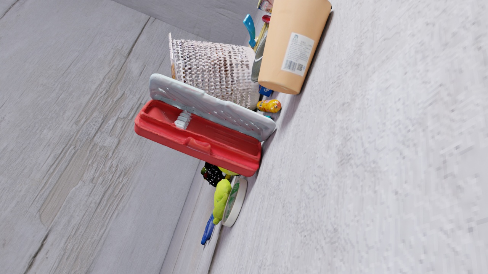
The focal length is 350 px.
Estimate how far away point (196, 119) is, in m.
0.487
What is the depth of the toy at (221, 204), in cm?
69.4
